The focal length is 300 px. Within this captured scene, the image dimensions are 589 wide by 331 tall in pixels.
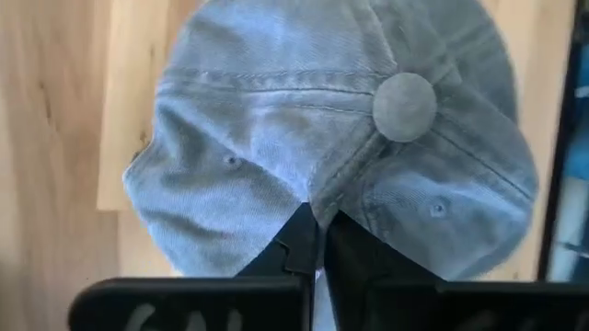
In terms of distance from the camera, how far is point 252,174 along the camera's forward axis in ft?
0.398

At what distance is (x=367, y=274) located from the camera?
6.0 centimetres

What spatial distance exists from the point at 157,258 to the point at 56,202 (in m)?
0.058

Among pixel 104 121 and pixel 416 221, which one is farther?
pixel 104 121

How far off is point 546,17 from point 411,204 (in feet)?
0.877

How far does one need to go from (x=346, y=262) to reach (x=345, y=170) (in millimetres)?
40

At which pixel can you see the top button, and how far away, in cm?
(403,105), 10.9 cm

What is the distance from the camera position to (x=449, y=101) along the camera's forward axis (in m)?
0.118

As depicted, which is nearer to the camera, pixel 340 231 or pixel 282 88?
pixel 340 231

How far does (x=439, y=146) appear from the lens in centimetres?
11.6

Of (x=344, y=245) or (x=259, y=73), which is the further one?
(x=259, y=73)

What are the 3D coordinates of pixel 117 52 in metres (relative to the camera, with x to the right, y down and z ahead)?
(-0.093, -0.060, 0.152)

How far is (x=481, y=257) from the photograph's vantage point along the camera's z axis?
122 millimetres

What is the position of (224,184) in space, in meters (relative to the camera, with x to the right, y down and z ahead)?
(-0.030, 0.007, 0.123)

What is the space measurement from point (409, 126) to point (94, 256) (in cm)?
16.8

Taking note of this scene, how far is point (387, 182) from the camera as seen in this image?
113 millimetres

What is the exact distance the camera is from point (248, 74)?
0.124 meters

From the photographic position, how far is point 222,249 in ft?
0.407
